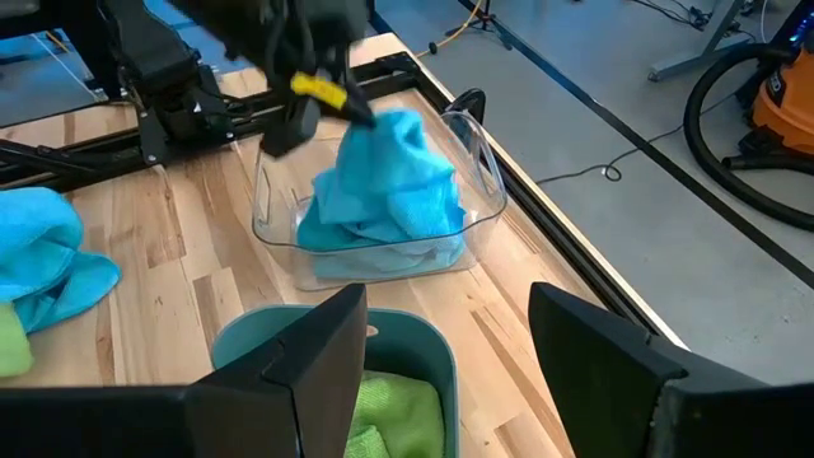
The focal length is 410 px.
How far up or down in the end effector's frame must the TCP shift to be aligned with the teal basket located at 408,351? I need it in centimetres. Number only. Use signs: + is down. 16.6
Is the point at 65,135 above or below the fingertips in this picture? Above.
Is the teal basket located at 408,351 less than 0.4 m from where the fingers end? Yes.
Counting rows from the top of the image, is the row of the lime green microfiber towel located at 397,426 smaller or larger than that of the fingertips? Larger.
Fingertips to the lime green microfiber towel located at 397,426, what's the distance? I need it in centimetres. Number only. 24.5
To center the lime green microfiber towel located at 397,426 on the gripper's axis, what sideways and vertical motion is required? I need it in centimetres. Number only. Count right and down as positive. [-2.5, 19.6]
